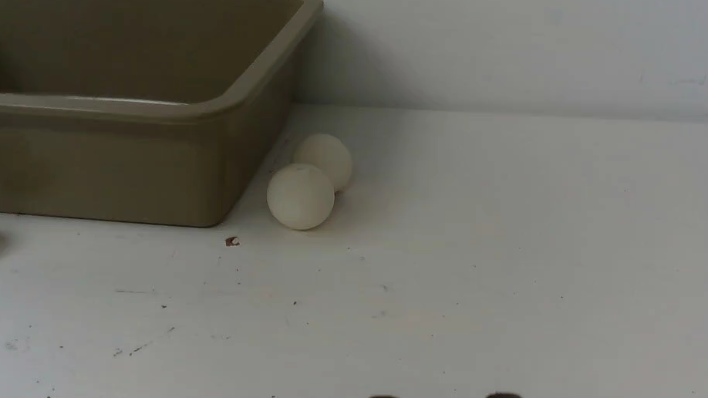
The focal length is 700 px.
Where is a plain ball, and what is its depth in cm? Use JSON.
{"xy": [300, 187], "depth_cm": 41.1}
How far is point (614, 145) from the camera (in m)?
0.53
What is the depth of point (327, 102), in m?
0.59
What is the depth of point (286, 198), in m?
0.41
